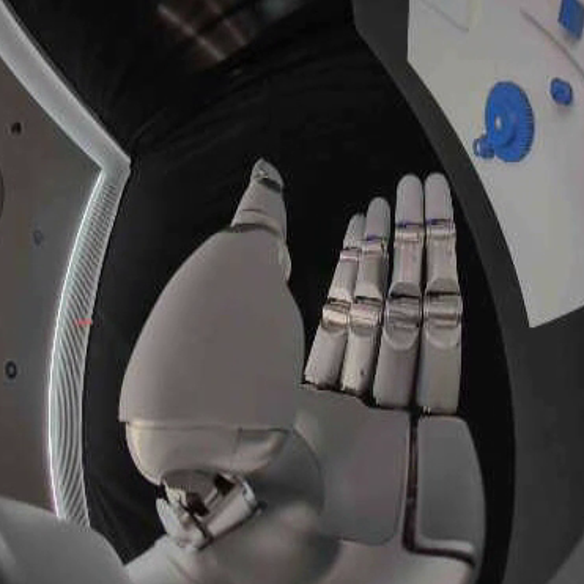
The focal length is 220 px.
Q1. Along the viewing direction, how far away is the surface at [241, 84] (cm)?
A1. 100 cm

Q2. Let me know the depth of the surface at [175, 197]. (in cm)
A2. 98 cm

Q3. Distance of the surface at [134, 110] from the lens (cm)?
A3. 100 cm

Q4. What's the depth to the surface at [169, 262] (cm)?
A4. 88 cm

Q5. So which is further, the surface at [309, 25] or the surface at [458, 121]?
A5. The surface at [309, 25]

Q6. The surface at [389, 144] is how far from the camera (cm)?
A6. 65 cm

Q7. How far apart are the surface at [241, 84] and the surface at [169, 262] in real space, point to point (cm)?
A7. 92 cm

